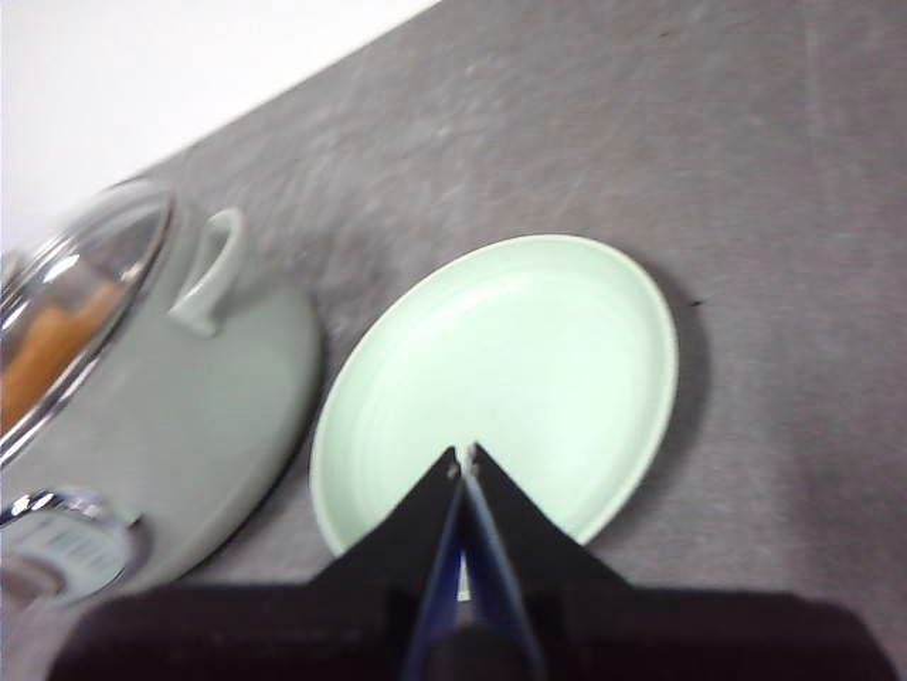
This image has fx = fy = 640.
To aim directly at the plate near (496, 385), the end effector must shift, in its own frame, down.
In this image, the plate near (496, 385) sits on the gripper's right.
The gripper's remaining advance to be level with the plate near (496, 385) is 19.0 centimeters.
